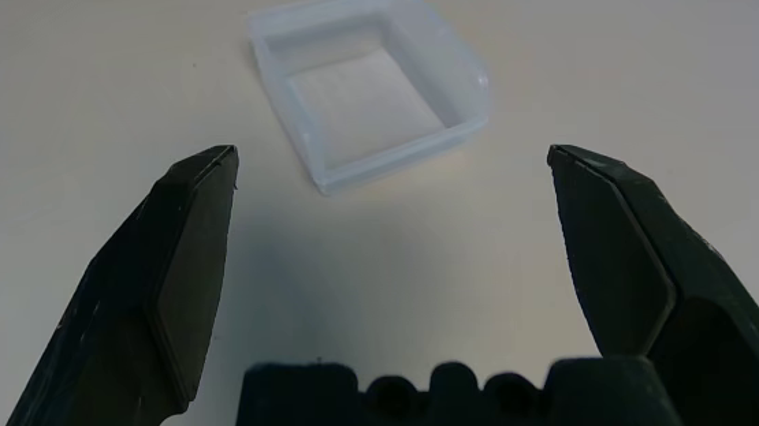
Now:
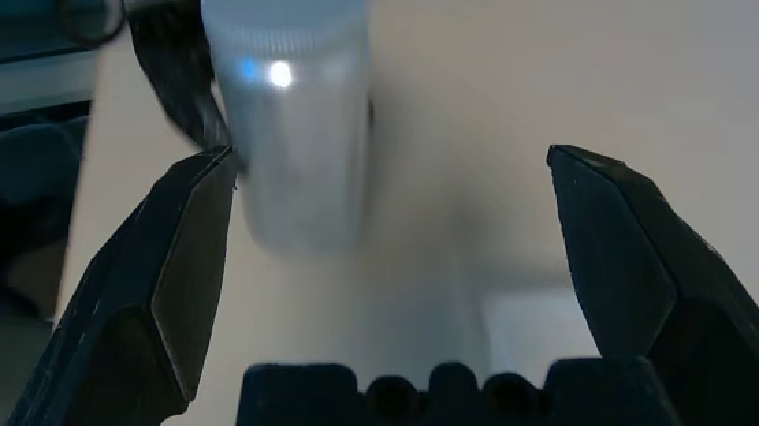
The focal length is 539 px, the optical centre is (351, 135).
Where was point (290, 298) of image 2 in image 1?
[125, 89]
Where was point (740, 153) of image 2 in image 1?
out of view
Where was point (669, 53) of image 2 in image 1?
out of view
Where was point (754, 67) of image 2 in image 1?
out of view
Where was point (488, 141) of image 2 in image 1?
out of view
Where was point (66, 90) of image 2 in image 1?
out of view
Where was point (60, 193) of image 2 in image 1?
out of view
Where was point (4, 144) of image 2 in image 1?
out of view
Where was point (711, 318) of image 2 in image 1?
on the gripper
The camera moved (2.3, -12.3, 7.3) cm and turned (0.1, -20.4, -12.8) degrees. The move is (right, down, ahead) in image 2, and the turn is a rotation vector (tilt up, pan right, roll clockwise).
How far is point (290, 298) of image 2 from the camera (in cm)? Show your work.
Match in image 1: (125, 89)
Lens distortion: small
Without the rotation = (125, 89) rotated by (-0.1, 20.4, 12.8) degrees = (342, 68)
Disparity in y = 68 − 298 = -230 px
Pixels from centre = 68 − 135 = -67 px
Depth = (focal length × move down − pixels from centre × move ahead) / disparity = (539 × (-12.3) − (-67) × 7.3) / (-230) = (-6629.7 − (-489.1)) / (-230) = -6140.6 / (-230) = 26.7 cm
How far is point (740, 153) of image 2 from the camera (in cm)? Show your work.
Match in image 1: out of view, so can't triangulate
Estimated depth ≈ 30.6 cm
